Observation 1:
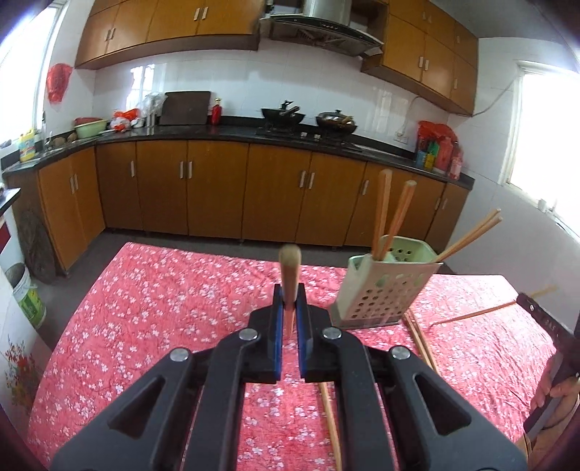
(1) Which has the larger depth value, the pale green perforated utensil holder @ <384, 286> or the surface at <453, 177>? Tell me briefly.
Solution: That would be the surface at <453, 177>.
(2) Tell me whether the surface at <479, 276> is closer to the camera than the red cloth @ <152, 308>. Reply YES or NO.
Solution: NO.
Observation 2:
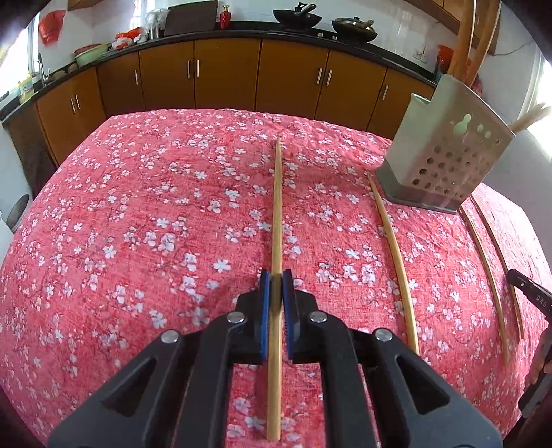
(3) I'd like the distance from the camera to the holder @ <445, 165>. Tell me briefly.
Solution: Estimated at 0.15 metres.
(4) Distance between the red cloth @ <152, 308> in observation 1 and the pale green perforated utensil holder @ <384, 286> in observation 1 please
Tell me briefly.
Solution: roughly 0.35 metres
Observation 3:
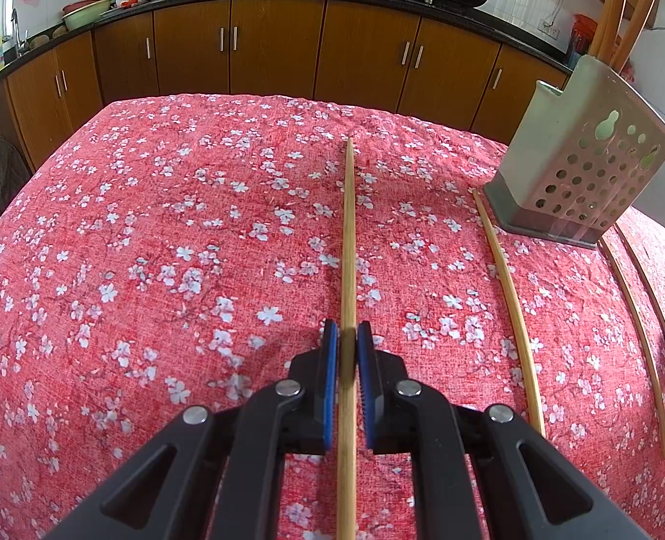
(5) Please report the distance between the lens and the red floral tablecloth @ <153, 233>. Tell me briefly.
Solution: Close to 0.15 metres.
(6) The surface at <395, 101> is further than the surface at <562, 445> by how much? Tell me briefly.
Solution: Just about 1.06 metres.
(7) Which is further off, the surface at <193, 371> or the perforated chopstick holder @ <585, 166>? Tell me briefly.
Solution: The perforated chopstick holder @ <585, 166> is further away.
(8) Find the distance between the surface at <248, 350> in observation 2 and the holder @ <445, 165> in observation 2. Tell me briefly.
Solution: I'd say 0.22 metres.
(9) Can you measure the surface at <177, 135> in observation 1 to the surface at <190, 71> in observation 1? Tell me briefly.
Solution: They're about 0.79 metres apart.
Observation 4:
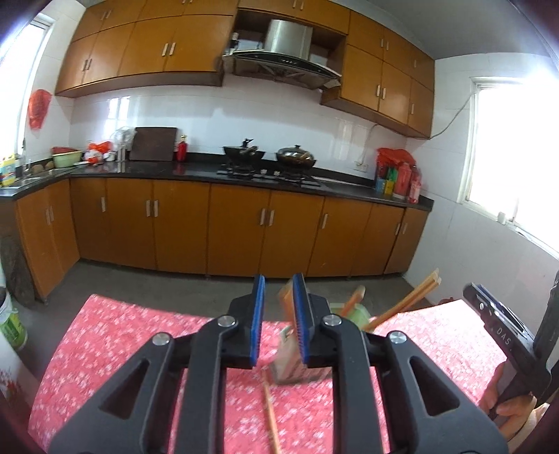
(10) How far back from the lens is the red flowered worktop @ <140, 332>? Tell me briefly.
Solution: The camera is 0.32 metres from the red flowered worktop @ <140, 332>.
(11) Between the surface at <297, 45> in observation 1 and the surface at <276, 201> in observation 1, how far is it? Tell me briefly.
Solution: About 1.36 metres.
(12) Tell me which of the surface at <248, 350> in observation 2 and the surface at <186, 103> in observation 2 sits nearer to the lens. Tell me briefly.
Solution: Looks like the surface at <248, 350> in observation 2.
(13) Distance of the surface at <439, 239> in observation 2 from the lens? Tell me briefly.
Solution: Around 0.17 metres.
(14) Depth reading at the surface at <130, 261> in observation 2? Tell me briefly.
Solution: I'd say 0.12 metres.
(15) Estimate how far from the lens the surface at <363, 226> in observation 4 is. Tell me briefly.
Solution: 1.60 metres or so.
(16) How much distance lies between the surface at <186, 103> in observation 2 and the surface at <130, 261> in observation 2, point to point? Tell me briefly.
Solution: Just about 1.34 metres.
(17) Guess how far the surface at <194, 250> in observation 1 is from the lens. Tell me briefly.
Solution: The depth is 1.43 metres.
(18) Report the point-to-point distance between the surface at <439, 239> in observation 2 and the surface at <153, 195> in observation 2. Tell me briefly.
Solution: Around 0.28 metres.
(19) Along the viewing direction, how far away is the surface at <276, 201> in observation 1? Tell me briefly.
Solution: Maybe 1.44 metres.
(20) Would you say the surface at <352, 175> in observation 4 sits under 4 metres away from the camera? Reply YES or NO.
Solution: YES.
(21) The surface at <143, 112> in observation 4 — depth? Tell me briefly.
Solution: 1.41 metres from the camera.
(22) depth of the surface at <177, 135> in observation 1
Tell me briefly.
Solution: I'd estimate 1.13 metres.
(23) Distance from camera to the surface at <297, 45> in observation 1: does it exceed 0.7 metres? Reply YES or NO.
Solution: YES.
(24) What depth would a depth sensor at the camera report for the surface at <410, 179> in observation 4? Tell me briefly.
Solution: Depth: 1.74 metres.
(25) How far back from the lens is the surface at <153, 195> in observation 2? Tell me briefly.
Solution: 0.16 metres.
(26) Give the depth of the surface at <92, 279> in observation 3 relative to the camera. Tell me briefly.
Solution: It's 0.13 metres away.
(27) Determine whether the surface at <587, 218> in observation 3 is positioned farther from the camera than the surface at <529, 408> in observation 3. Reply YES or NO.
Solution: YES.
